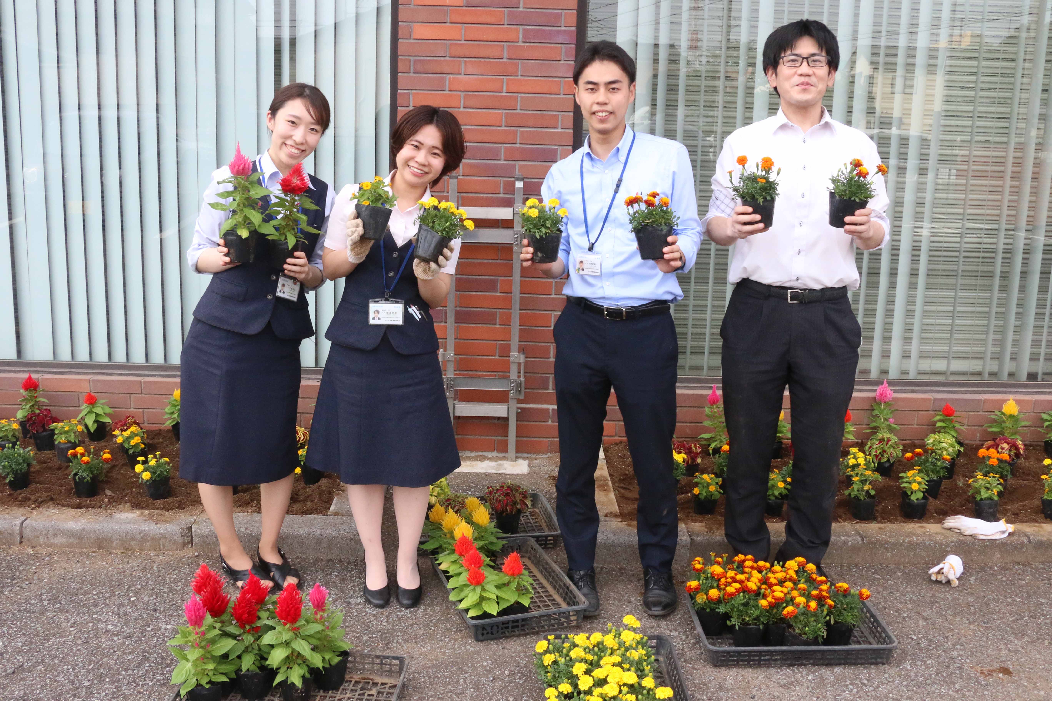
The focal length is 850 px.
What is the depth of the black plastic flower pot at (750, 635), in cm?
306.6
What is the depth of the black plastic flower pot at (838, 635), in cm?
307.6
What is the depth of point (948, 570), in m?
3.643
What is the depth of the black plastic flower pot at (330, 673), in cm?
277.7
